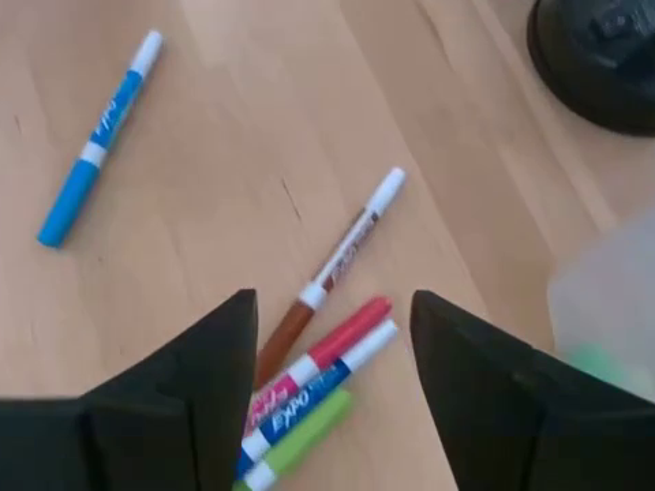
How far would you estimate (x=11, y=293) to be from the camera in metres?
0.20

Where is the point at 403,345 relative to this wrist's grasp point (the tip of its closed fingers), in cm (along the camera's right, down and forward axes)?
(3.4, 3.1, 11.5)

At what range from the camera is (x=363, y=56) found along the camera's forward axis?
271mm

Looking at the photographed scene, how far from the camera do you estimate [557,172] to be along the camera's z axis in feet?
0.86

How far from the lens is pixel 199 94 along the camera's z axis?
0.25 meters

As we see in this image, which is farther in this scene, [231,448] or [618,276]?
[618,276]

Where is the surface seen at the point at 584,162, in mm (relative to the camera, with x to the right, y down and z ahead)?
(150, -48, 268)

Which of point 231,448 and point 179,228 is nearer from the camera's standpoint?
point 231,448

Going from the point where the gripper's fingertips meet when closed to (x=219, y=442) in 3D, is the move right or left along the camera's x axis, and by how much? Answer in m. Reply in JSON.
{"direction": "left", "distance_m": 0.021}

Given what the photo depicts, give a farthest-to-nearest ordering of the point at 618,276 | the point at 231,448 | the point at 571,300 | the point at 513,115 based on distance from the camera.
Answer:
1. the point at 513,115
2. the point at 571,300
3. the point at 618,276
4. the point at 231,448

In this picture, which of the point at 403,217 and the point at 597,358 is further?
the point at 403,217

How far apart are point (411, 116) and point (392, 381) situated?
14.9 cm

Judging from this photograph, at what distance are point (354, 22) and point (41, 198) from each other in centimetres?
21.0

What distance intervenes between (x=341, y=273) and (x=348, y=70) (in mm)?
125

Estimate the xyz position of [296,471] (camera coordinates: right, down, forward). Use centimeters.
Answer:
(-1.4, 10.3, 20.0)

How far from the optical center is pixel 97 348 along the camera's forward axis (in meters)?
0.20

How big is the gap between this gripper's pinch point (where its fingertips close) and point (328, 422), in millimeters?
112

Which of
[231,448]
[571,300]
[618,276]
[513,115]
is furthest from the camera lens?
[513,115]

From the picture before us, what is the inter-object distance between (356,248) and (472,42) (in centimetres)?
15.7

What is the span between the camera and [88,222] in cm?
22.0

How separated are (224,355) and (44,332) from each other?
0.18 meters

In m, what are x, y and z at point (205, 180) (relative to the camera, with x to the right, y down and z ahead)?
(-0.066, -0.035, 0.235)

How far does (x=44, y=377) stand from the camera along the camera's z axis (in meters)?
0.20

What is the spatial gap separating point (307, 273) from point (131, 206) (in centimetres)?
9.9

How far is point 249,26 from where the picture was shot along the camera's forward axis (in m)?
0.27

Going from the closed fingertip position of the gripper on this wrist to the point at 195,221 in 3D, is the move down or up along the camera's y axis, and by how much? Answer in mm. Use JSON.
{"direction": "up", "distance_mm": 31}

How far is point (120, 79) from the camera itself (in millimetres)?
246
